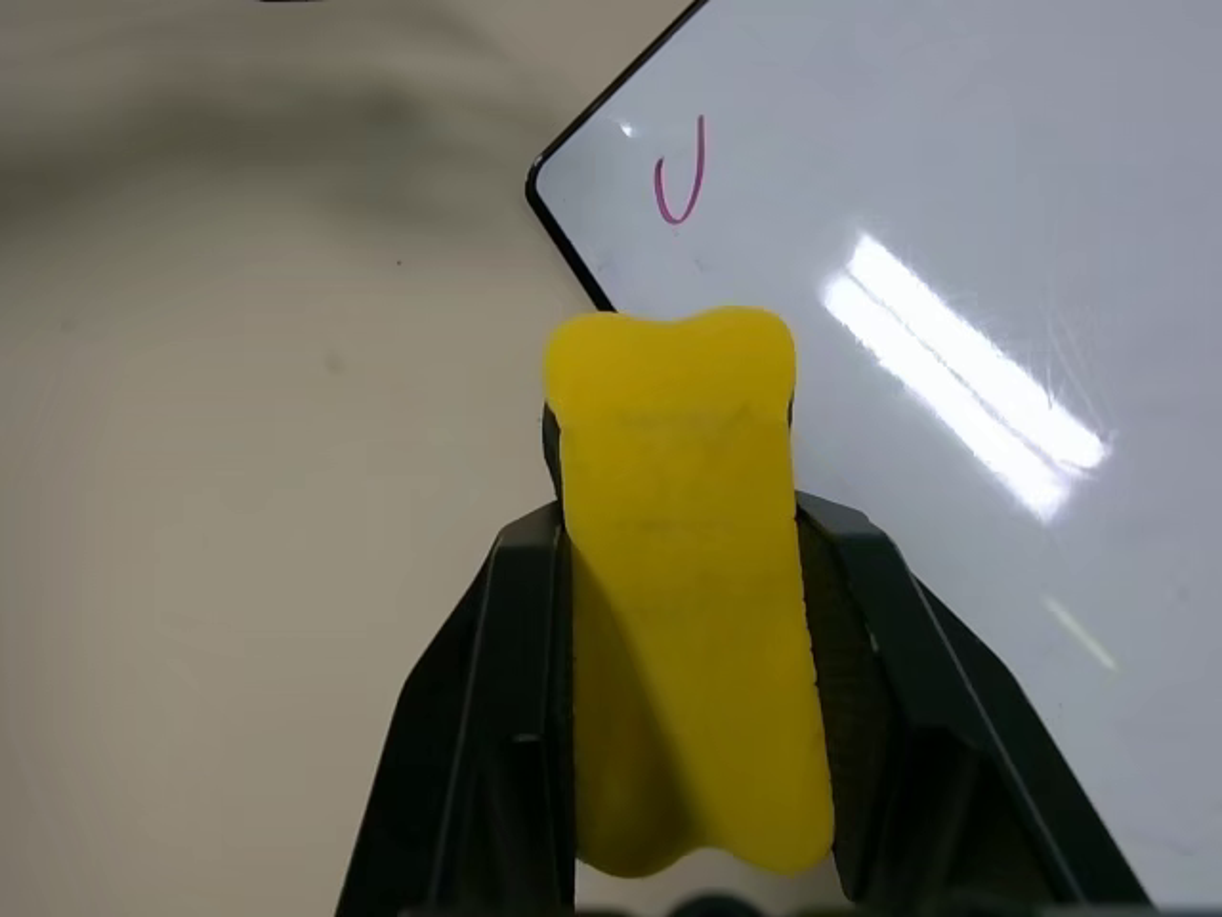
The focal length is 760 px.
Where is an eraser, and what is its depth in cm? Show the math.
Location: (684, 575)
Edges: (669, 322), (707, 848)
Size in pixels = √((707 - 669)² + (848 - 322)²) = 527 px
Physical size ≈ 5.9 cm
Depth = focal length · physical size / size in pixels = 760 · 5.9 / 527 = 8.5 cm
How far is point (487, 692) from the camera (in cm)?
6.4
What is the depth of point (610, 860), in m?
0.076
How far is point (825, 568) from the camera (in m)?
0.079
